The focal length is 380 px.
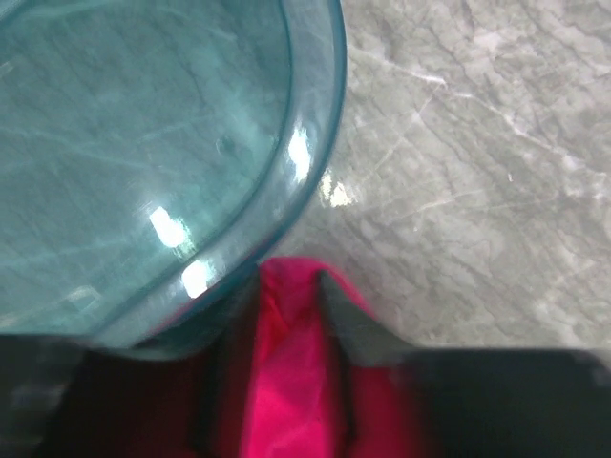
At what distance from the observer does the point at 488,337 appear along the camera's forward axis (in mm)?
183

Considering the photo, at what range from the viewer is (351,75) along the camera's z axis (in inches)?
7.32

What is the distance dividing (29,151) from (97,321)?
9.9cm

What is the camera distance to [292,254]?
7.45 inches

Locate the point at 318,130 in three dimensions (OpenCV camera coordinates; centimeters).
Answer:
(0.7, -5.1, 18.7)

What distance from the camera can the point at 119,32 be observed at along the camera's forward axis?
0.194 metres

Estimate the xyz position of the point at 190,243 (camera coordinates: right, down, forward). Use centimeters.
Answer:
(-5.9, 0.6, 19.3)

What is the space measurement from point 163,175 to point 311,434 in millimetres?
145

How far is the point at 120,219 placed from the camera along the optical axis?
0.641ft

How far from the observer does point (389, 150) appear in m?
0.185

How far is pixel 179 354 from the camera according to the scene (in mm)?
64

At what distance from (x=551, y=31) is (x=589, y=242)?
104 millimetres

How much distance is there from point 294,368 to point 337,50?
0.154 m

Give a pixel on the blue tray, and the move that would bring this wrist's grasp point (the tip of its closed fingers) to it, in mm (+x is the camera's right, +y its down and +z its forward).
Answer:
[330, 114], offset (19, -76, 38)

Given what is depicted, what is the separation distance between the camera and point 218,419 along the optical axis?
0.243 feet
